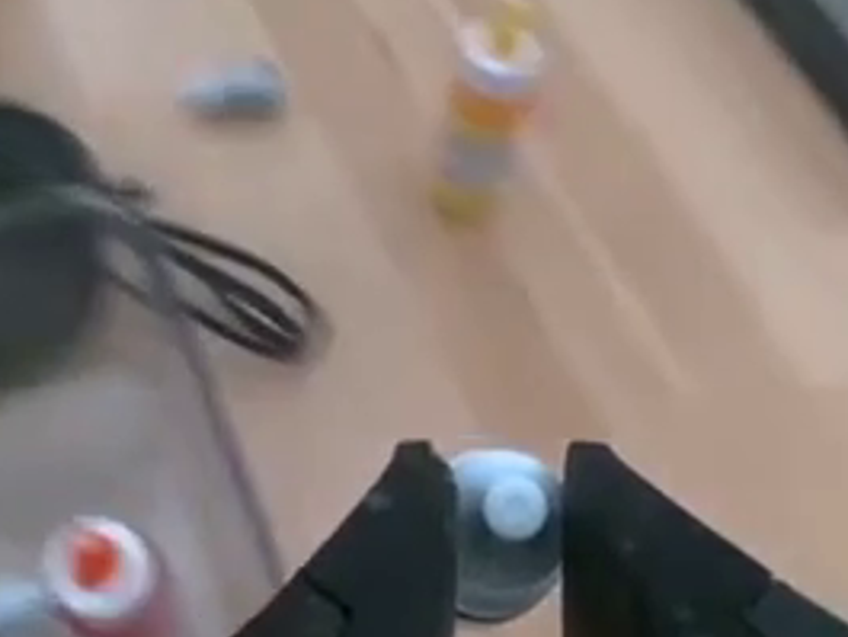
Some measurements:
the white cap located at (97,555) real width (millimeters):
27
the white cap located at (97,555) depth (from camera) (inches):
11.3
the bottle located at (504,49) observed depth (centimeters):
38.5
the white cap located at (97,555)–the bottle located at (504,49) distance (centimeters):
23.0
